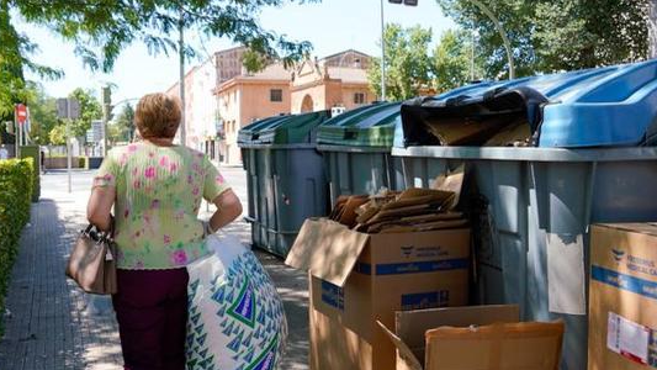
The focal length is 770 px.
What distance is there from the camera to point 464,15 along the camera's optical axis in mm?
27789

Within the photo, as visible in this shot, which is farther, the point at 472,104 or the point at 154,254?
the point at 472,104

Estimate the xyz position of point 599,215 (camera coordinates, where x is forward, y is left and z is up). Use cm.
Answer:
(353, -124, -14)

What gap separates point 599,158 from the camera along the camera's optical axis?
3.45m

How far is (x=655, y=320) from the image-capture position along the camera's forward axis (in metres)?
2.78

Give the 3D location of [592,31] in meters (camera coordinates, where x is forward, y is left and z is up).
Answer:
(25.88, -8.86, 5.15)

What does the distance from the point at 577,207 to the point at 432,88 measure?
138ft

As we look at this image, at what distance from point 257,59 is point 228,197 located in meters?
5.07

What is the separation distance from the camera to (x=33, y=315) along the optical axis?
22.8 ft

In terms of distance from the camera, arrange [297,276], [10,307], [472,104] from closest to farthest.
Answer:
[472,104], [10,307], [297,276]

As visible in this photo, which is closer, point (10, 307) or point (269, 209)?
point (10, 307)

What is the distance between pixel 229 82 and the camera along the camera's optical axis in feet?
239

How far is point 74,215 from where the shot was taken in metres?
16.9

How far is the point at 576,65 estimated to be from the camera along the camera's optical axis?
26.0 metres

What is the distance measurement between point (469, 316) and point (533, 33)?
23796mm

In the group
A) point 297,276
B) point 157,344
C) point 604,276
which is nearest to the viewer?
point 604,276

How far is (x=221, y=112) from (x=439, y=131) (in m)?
74.7

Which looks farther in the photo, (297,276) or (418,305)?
(297,276)

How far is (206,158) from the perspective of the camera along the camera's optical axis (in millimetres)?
3832

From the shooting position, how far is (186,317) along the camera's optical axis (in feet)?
12.2

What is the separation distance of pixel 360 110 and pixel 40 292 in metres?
3.94

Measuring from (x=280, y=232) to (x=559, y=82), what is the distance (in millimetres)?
5749

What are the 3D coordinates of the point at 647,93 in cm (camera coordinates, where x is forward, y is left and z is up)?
(357, -148, 43)
